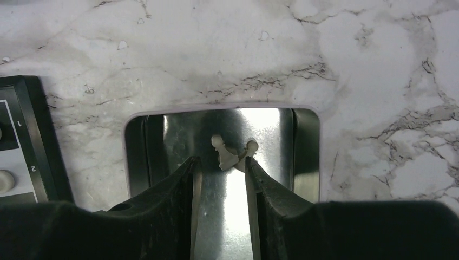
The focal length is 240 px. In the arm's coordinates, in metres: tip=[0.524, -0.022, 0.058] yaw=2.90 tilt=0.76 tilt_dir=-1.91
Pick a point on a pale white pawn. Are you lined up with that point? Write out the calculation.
Pale white pawn: at (250, 148)
Spot straight below the gripper: (220, 152)
Offset right in the picture ≈ 0.023 m
Offset up in the picture ≈ 0.002 m
Picture right, in the arm's axes = (cos(yaw), sin(yaw)) = (cos(2.90), sin(2.90)) = (-0.971, 0.239)
Picture up, in the arm's axes = (-sin(yaw), cos(yaw)) = (-0.239, -0.971)
Move = offset right × picture right + offset up × picture up = 0.023 × (-0.971, 0.239) + 0.002 × (-0.239, -0.971) = (-0.023, 0.004) m
Target = tip + move = (0.524, -0.022) + (-0.023, 0.004) = (0.501, -0.018) m
Distance to move = √((-0.023)² + 0.004²) = 0.023 m
Lined up (within 0.02 m)? 0.023 ≥ 0.02, so no
